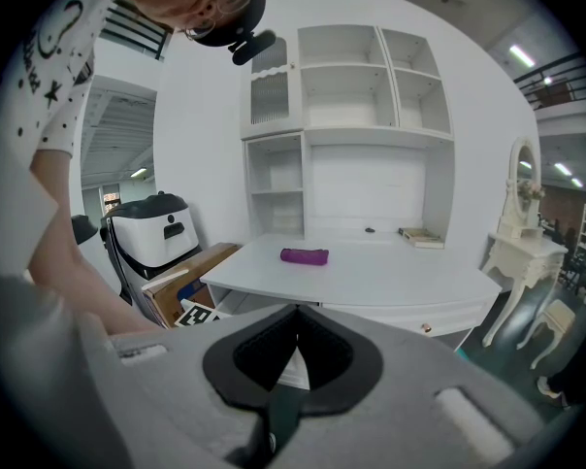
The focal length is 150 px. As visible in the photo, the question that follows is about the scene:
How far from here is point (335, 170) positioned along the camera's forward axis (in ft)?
2.480

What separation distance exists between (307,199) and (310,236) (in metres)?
0.194

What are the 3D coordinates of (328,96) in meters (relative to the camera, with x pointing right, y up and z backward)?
(0.189, 0.769, -0.621)

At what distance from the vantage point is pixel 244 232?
3.312 feet

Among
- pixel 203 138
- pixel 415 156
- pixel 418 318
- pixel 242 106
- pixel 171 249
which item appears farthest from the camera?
pixel 203 138

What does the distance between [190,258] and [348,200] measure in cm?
96.6

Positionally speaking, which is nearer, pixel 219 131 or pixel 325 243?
pixel 325 243

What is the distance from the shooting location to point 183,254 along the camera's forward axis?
86.0cm

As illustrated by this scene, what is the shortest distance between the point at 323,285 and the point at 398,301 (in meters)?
0.195

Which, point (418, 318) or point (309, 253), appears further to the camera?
point (309, 253)

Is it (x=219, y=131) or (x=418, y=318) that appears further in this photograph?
(x=219, y=131)

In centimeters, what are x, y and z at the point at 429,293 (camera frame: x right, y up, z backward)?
(35.9, -16.0, -28.5)

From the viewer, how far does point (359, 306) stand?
0.311 metres

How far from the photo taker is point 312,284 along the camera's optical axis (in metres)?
0.392

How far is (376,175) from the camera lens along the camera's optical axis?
0.708 meters

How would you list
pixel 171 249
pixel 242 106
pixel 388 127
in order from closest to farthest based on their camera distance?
pixel 388 127 < pixel 242 106 < pixel 171 249

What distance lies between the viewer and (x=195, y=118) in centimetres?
83.7

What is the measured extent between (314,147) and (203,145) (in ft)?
2.665

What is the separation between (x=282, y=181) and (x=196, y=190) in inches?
28.31

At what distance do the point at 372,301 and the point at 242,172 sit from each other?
95.2 centimetres

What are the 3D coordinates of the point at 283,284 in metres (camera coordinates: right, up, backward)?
(-0.026, -0.138, -0.400)

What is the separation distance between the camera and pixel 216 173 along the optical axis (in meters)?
0.929

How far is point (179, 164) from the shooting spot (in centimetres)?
99.9
